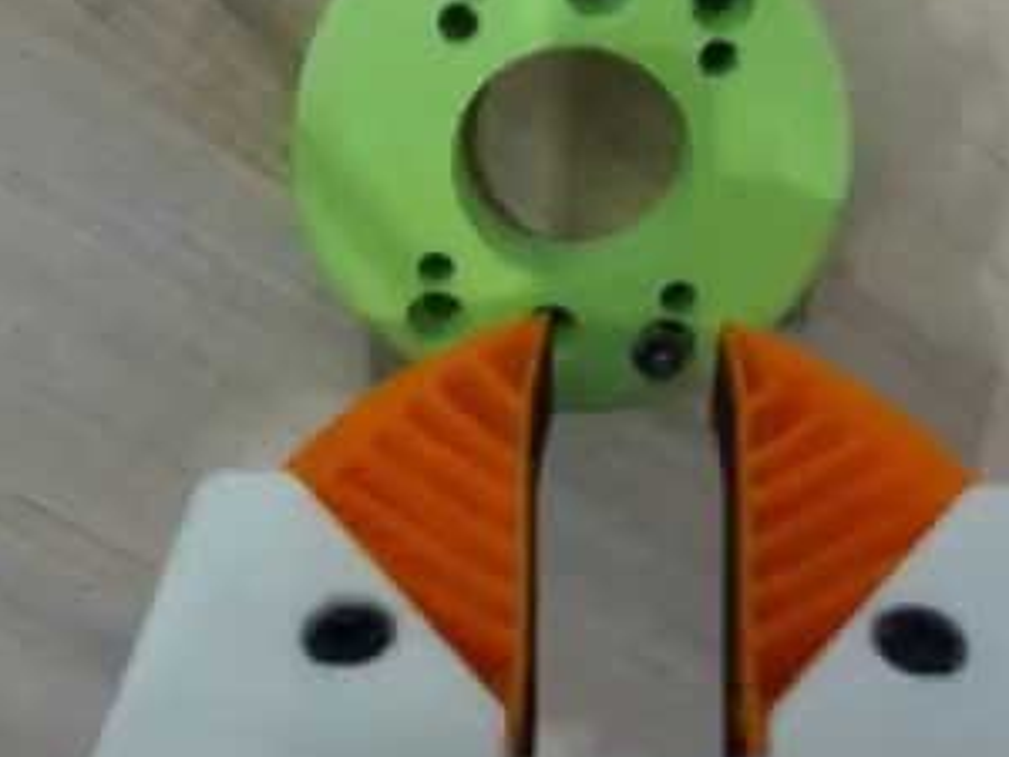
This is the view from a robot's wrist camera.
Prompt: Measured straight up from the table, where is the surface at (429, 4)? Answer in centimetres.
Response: 2.1

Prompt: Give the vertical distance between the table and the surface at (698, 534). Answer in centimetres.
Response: 0.0

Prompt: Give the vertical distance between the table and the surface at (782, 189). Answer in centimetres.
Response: 2.0

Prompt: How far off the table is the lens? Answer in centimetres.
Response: 20.8

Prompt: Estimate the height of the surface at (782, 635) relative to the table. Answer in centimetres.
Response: 11.4

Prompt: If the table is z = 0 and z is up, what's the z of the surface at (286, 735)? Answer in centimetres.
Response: 12.9

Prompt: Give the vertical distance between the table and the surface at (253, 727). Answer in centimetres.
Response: 12.8

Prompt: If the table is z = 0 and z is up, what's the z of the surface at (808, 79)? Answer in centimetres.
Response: 2.0

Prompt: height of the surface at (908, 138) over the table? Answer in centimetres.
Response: 0.0

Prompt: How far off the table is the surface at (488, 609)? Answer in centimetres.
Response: 10.9

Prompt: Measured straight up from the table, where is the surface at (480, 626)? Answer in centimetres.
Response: 11.2

